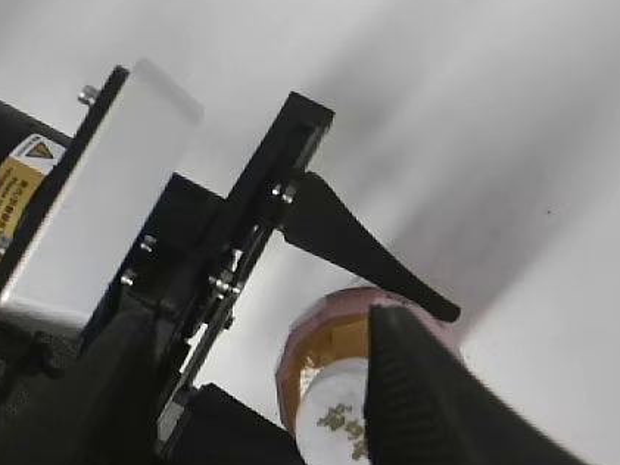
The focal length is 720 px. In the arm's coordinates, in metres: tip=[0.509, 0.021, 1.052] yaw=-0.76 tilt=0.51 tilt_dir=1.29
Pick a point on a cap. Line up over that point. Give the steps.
Cap: at (337, 426)
Where the gripper would land: (344, 298)
Error right in the image ≈ 0.005 m
Error up in the image ≈ -0.026 m
Image right, in the arm's axes = (cos(yaw), sin(yaw)) = (cos(-0.76), sin(-0.76)) = (0.725, -0.689)
Image up, in the arm's axes = (-sin(yaw), cos(yaw)) = (0.689, 0.725)
Move = error right * image right + error up * image up = 0.005 * (0.725, -0.689) + (-0.026) * (0.689, 0.725) = (-0.014, -0.022) m
Goal = tip + move = (0.509, 0.021) + (-0.014, -0.022) = (0.495, -0.001) m
Distance to move = sqrt((-0.014)^2 + (-0.022)^2) = 0.026 m
Lined up already (within 0.02 m)? 0.026 >= 0.02, so no
